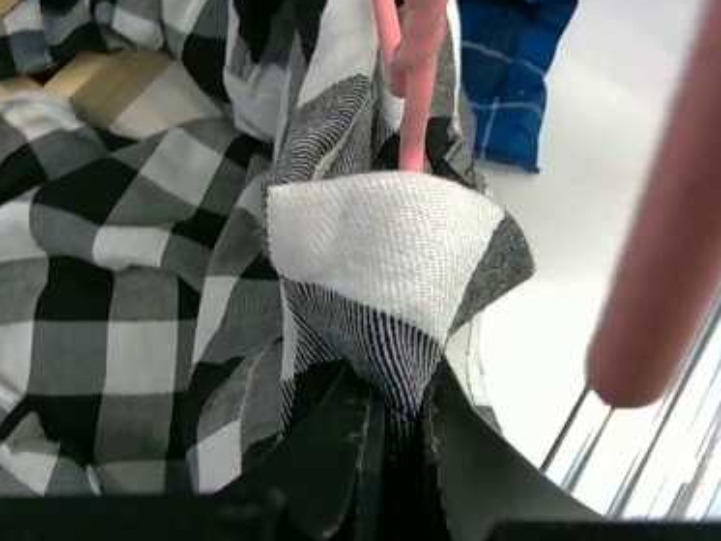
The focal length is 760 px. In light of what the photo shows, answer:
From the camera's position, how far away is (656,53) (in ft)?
1.732

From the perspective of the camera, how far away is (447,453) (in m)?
0.091

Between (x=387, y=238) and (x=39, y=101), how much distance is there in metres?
0.373

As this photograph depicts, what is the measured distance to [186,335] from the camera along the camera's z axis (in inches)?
16.29

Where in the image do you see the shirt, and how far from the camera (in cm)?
(364, 246), 11.4 cm

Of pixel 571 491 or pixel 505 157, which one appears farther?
pixel 505 157

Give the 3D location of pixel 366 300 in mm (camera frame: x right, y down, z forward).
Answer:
(1, 4, 113)

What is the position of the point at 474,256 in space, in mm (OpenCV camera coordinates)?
(18, -2, 118)

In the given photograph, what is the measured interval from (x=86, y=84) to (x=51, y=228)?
0.294 feet

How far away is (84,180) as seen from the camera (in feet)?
1.348

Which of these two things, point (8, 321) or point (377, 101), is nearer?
point (377, 101)

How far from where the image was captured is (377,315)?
11.2 cm

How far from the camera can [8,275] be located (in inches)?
16.26

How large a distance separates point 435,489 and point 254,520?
4.7 centimetres

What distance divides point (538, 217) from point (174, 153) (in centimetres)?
22.5

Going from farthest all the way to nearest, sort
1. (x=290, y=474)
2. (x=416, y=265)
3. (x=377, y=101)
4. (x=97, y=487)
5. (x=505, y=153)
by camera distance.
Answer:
(x=505, y=153) → (x=97, y=487) → (x=377, y=101) → (x=416, y=265) → (x=290, y=474)

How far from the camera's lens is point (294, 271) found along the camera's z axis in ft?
0.394

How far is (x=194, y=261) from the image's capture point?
41.8 centimetres
